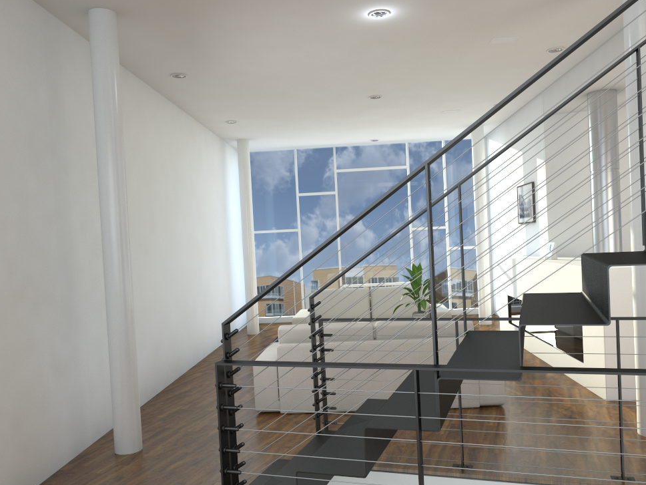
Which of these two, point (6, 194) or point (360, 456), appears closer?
point (360, 456)

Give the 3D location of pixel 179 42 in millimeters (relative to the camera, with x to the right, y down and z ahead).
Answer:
(-905, -1262, 3779)

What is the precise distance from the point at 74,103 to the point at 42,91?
0.35 meters

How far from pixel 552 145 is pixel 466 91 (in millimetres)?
1006

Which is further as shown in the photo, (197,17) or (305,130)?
(305,130)

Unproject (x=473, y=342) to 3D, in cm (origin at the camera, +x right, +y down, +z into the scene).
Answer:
(61, 40, 239)

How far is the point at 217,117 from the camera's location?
19.7 ft

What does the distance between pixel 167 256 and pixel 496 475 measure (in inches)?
127

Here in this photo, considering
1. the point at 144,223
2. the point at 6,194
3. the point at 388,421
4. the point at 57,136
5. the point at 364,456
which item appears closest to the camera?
the point at 388,421

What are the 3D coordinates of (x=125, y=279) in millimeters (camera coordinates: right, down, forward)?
(-1076, 202, 3217)

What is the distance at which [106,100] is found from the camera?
3.19 m

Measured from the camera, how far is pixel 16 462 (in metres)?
2.66

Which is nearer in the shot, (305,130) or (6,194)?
(6,194)

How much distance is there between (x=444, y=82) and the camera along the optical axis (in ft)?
16.7

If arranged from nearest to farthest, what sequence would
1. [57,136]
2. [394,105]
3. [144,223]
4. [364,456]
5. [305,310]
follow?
1. [364,456]
2. [57,136]
3. [144,223]
4. [394,105]
5. [305,310]

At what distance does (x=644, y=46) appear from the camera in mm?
3026

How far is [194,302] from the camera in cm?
566

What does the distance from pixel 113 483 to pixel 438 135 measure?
19.9 feet

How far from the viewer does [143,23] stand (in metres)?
3.44

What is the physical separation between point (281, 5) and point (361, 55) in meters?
1.09

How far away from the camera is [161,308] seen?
4712mm

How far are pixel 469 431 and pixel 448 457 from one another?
41cm

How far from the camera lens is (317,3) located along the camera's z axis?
3.28 m
